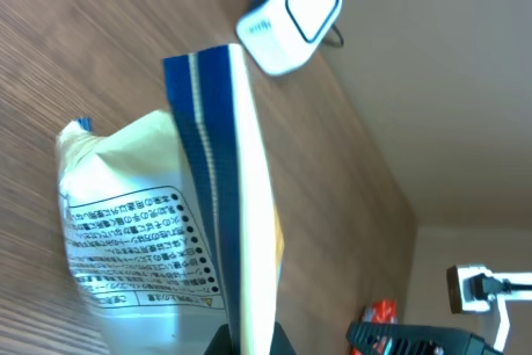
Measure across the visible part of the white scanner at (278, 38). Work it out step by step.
Physical size: about 11.2 cm
Edges: (238, 38), (325, 38)
Apparent size = 325 - 238 = 87 px
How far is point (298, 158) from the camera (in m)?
0.57
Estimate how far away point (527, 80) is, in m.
0.56
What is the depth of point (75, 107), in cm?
30.6
